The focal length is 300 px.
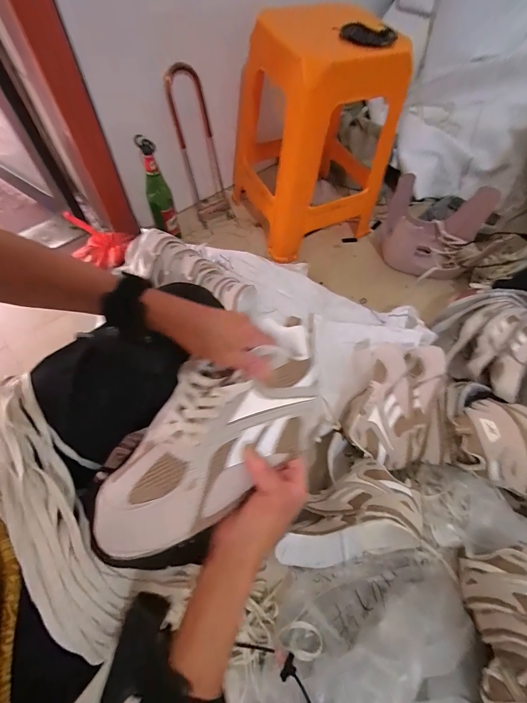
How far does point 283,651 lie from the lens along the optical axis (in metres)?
0.500

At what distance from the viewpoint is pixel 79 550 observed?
275 mm

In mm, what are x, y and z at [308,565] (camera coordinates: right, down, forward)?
(86, 413, 584)

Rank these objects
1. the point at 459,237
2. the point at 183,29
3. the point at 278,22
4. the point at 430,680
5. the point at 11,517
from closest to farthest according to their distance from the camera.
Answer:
the point at 11,517 < the point at 430,680 < the point at 183,29 < the point at 278,22 < the point at 459,237

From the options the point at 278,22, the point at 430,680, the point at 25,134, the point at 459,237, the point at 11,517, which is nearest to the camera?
the point at 11,517

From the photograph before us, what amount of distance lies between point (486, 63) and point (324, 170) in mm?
530

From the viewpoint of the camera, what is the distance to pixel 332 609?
1.782 feet

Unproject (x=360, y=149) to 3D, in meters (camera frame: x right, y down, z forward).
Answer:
(0.353, -0.736, 1.104)

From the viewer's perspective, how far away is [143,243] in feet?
2.025

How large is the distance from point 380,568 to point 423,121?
4.272 feet

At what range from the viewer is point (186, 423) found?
0.960 feet

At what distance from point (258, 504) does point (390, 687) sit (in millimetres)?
449

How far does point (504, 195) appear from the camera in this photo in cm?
106.8

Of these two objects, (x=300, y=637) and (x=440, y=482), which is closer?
(x=300, y=637)

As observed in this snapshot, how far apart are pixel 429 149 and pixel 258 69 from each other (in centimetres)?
64.4

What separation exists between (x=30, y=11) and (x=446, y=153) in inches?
45.47

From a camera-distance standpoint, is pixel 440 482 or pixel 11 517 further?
pixel 440 482

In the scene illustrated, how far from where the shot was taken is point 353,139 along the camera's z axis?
1.078m

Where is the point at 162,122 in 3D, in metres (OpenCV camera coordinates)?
(-0.256, -0.580, 0.768)

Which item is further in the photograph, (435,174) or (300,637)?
(435,174)

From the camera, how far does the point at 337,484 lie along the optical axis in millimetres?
580

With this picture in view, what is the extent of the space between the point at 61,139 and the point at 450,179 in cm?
122.5

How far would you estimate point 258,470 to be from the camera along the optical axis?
265 millimetres
